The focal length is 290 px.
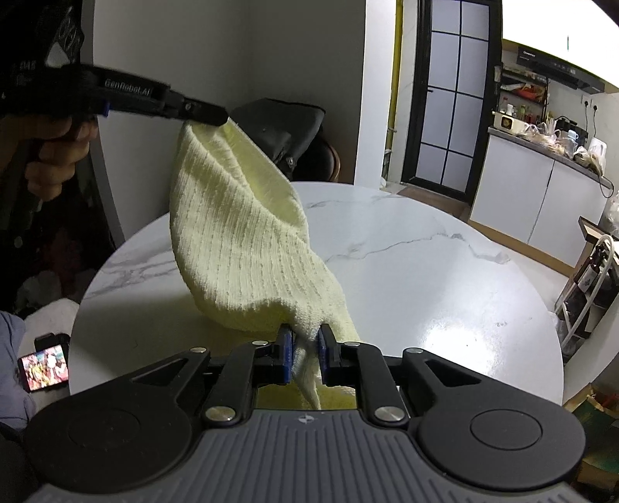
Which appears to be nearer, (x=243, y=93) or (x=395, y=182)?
(x=243, y=93)

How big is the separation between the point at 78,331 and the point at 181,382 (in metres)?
0.251

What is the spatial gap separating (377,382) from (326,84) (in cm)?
93.5

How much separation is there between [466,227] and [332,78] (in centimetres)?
64.9

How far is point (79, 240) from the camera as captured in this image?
1.325 metres

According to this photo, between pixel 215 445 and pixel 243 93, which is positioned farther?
pixel 243 93

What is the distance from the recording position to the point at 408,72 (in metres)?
1.932

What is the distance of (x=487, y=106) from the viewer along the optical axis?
169.6 centimetres

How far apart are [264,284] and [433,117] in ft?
8.345

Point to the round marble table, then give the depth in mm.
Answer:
[445,279], 311 mm

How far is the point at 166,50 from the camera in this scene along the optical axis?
626 mm

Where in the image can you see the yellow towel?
(240, 232)

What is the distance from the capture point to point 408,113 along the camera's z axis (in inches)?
84.20

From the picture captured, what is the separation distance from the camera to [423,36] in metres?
1.679

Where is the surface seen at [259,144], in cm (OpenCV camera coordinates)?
(-13.8, -33.9, 77.5)

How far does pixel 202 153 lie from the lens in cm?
17.2

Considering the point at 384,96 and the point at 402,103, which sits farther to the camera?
the point at 402,103

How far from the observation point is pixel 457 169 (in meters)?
2.169

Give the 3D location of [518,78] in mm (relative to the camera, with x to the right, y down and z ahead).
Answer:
(1574, -1364, 1350)
